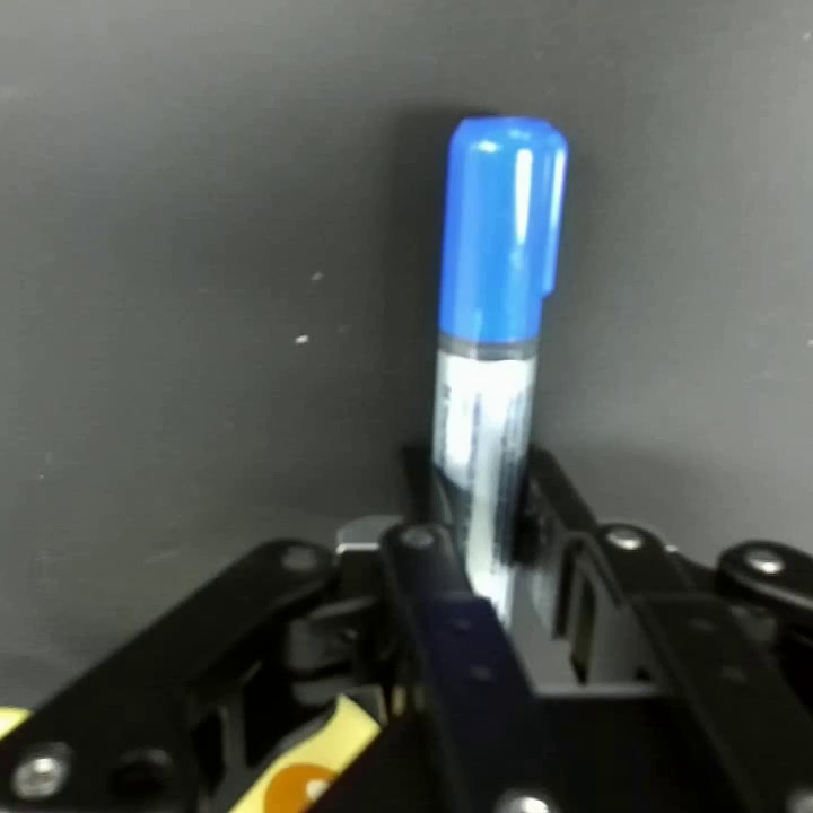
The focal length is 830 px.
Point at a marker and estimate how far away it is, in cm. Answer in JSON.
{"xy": [508, 150], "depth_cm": 13.2}
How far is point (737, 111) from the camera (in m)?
0.146
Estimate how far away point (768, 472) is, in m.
0.175
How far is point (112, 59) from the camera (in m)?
0.146
